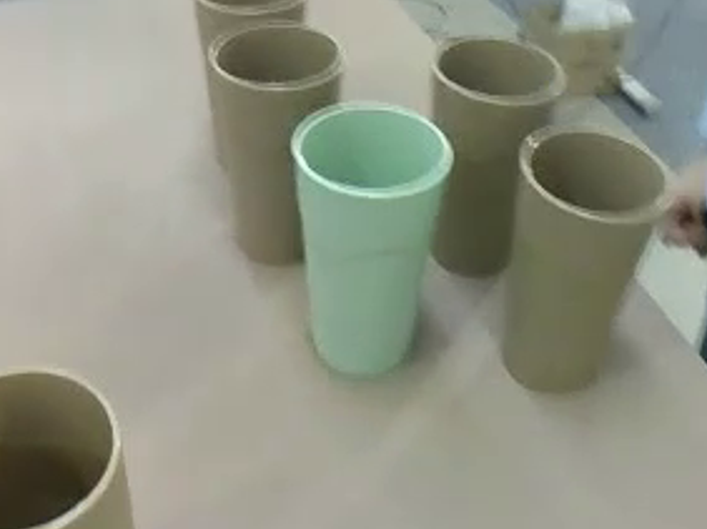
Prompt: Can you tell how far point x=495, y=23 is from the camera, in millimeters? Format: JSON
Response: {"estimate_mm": 2933}

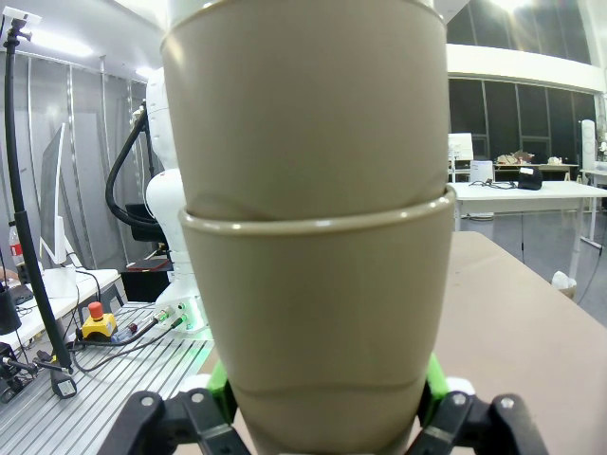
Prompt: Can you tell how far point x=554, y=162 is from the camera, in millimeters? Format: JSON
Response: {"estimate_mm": 5180}

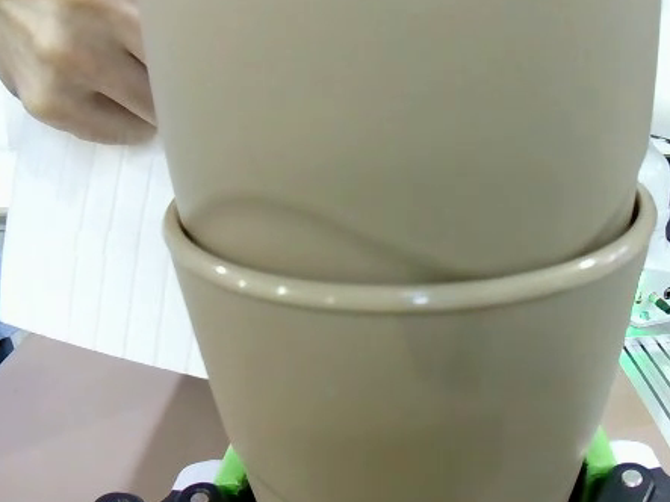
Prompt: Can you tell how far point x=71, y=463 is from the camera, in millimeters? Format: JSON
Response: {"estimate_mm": 366}

